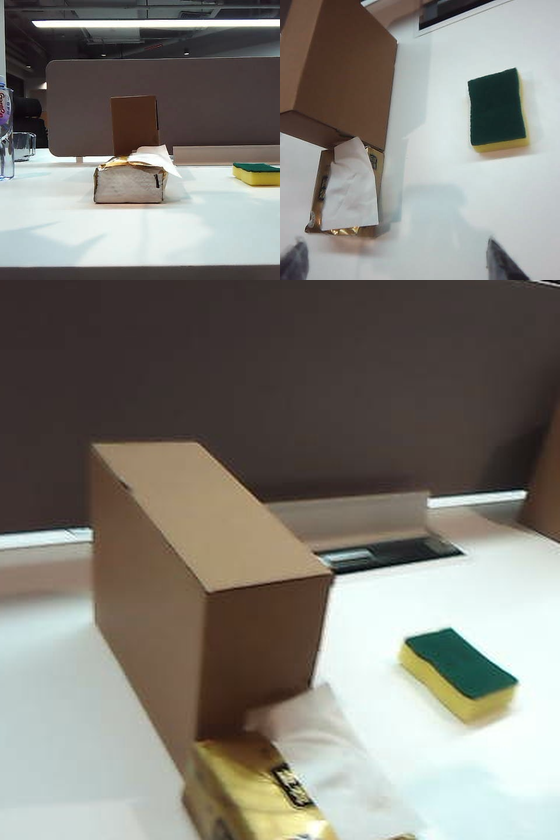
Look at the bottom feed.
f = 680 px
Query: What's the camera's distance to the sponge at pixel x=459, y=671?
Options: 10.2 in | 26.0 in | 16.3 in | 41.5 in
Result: 26.0 in
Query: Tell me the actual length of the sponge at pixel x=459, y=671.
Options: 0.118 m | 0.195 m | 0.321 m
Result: 0.118 m
